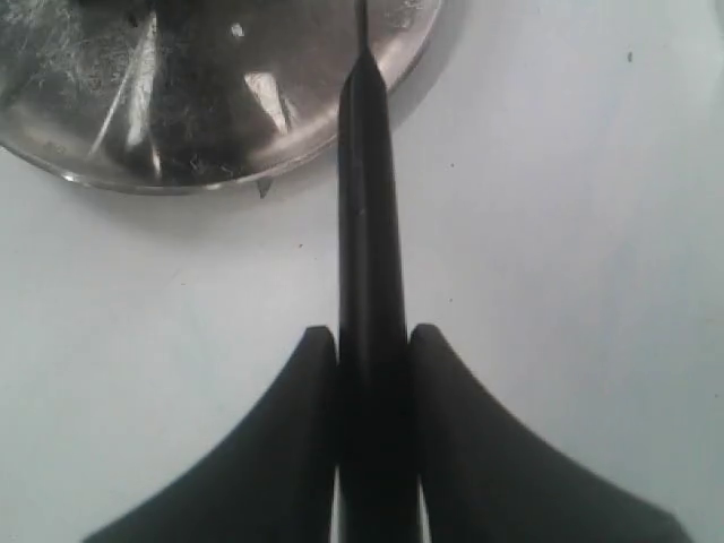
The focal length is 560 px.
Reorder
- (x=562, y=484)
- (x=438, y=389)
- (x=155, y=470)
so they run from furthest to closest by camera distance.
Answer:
(x=155, y=470)
(x=438, y=389)
(x=562, y=484)

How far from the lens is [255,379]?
0.803ft

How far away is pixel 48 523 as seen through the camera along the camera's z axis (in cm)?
23.6

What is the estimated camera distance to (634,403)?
24.1cm

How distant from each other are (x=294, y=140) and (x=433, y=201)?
2.79 inches

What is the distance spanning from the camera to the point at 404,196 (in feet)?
0.848

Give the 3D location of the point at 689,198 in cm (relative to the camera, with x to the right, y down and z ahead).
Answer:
(14.9, -2.2, 25.6)

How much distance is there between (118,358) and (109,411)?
0.023 meters

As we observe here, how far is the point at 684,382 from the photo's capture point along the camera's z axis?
0.242 metres

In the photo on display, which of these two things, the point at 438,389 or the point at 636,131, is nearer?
the point at 438,389

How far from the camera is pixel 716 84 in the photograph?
264 mm

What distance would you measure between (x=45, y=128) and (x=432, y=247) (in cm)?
18.5

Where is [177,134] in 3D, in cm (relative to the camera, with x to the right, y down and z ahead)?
(-8.5, -5.2, 25.9)

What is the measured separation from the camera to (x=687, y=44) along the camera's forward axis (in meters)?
0.268

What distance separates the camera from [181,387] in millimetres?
245

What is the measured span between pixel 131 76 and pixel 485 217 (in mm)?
178

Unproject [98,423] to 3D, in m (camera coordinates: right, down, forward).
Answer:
(-0.113, 0.076, 0.243)

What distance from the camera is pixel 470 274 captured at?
25.2 centimetres

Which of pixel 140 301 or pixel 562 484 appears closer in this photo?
pixel 562 484

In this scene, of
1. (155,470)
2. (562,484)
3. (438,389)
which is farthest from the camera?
(155,470)

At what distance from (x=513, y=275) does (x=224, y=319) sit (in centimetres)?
13.1

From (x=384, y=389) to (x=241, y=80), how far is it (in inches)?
7.75

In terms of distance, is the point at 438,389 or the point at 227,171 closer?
the point at 438,389
